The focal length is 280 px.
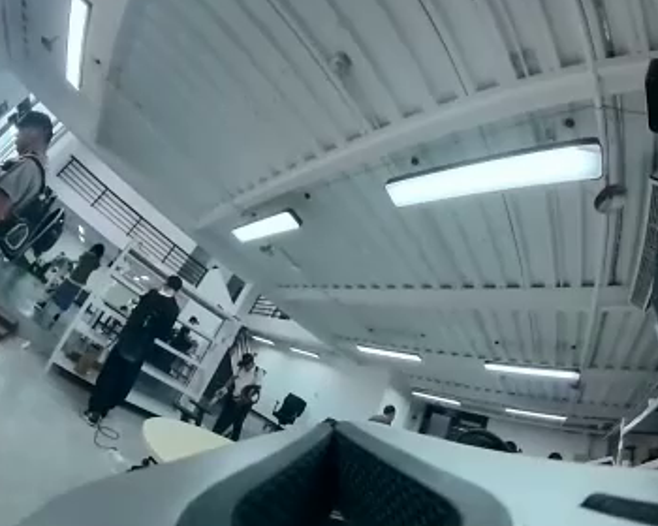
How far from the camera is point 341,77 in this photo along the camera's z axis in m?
1.64

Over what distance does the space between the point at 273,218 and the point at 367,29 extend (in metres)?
1.73

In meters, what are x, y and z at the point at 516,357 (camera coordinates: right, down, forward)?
(2.843, 1.410, 3.723)

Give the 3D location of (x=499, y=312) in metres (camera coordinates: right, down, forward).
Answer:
(1.980, 0.562, 2.991)

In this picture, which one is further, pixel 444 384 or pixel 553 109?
pixel 444 384

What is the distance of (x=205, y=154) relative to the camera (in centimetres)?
278.8

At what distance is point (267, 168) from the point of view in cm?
262.6

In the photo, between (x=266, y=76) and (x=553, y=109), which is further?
(x=266, y=76)

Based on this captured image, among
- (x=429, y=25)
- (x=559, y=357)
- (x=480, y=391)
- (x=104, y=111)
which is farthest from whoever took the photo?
(x=480, y=391)

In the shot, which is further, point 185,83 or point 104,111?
point 104,111

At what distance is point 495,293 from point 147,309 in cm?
357.0

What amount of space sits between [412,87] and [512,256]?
64.92 inches

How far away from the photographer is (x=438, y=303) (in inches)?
120.35

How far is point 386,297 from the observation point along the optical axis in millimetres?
3564

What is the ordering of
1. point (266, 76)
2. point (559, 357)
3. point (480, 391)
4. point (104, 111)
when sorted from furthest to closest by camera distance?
point (480, 391) > point (559, 357) > point (104, 111) > point (266, 76)

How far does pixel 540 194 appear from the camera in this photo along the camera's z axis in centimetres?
167.6

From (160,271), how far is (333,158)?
2995mm

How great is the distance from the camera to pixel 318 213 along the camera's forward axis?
9.529ft

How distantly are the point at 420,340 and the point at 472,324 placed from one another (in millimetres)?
1328

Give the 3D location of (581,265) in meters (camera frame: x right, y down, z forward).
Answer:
(2.133, -0.003, 1.943)

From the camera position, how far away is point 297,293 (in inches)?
187.22

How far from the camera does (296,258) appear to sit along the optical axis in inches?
155.90

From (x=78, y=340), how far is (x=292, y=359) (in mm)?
4670
